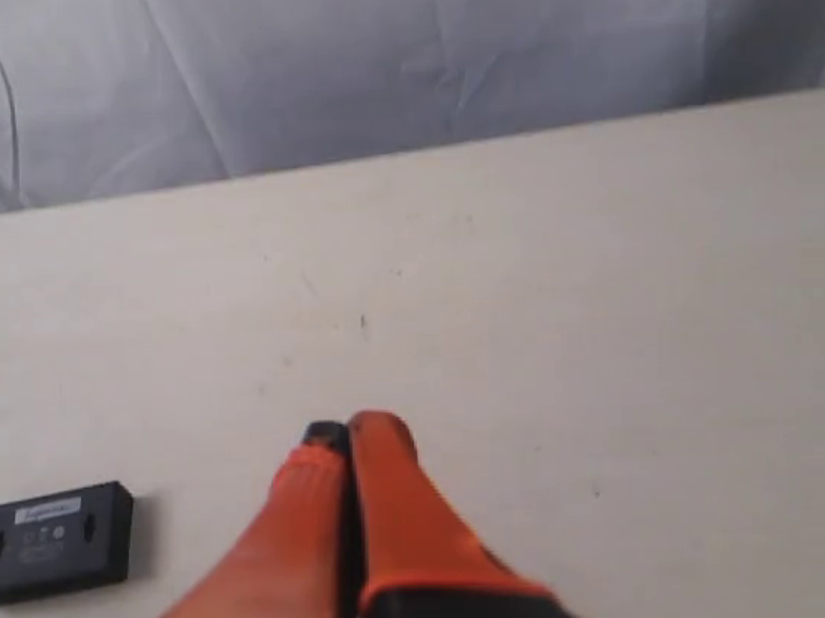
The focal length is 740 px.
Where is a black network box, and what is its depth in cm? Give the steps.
Location: (53, 542)
Edge pixels: (40, 497), (60, 593)
Apparent size = sqrt((60 - 40)**2 + (593 - 497)**2) = 98 px
Real size ~ 5.7 cm
Depth = focal length * real size / apparent size = 740 * 5.7 / 98 = 43.0 cm
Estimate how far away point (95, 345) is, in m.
0.559
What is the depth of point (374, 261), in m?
0.557
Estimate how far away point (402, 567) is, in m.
0.076
